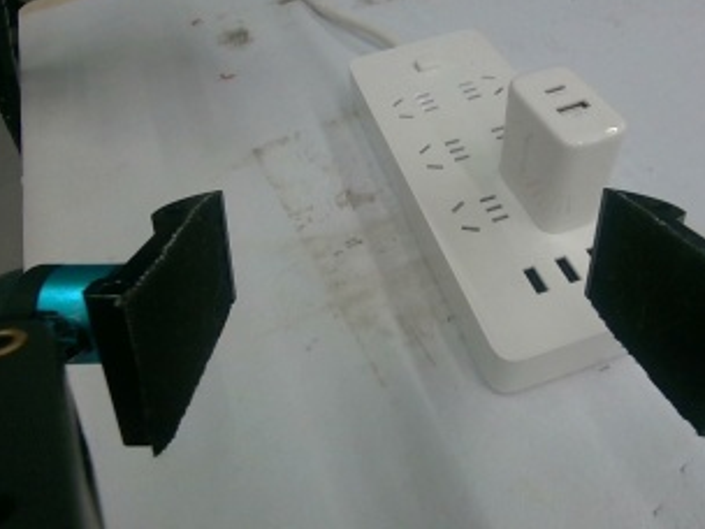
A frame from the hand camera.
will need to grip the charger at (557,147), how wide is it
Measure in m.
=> 0.045 metres.
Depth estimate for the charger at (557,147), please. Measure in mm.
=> 182 millimetres.
